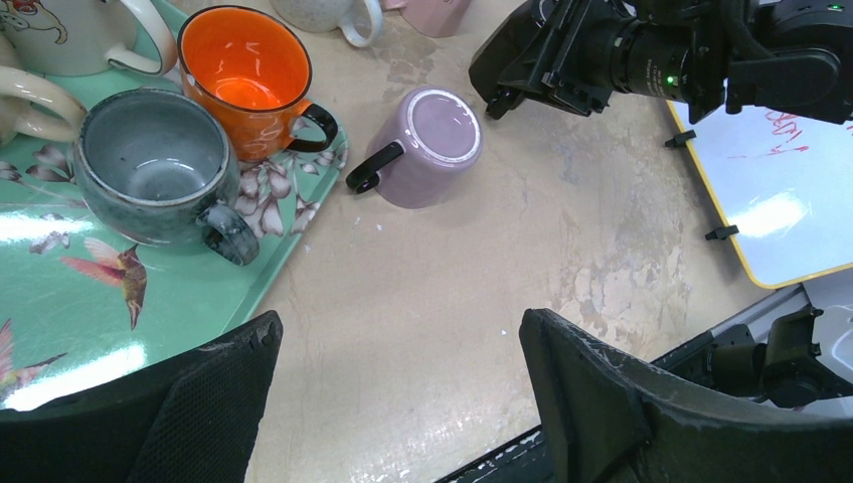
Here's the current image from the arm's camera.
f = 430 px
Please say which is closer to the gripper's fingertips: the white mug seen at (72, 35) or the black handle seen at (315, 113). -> The black handle
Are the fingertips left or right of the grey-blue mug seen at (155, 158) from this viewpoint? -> Right
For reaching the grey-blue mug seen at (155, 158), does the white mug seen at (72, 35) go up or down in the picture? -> Down
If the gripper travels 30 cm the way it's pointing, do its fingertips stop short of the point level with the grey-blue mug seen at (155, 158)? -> No
